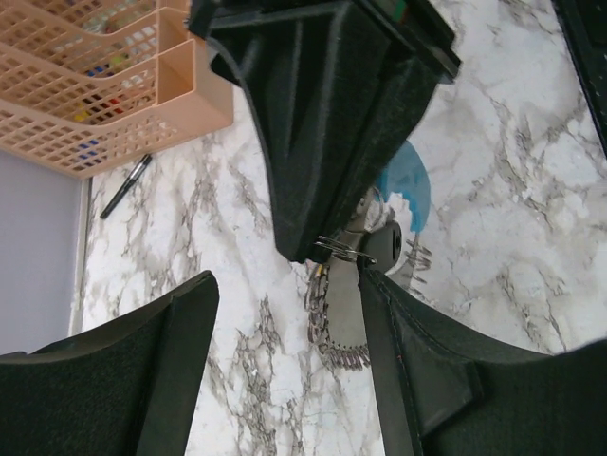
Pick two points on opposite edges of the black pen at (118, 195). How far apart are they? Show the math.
Actual span ≈ 13.1 cm
Endpoints: (101, 218), (149, 155)
Span in the image = √((149 - 101)² + (218 - 155)²) = 79 px
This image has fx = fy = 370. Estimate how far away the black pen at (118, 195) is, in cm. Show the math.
Depth = focal length × actual span / span in the image = 370 × 13.1 / 79 = 61.4 cm
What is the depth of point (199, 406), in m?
0.461
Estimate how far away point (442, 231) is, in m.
0.397
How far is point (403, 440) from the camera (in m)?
0.090
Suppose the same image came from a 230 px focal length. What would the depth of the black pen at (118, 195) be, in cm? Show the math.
Depth = focal length × actual span / span in the image = 230 × 13.1 / 79 = 38.1 cm
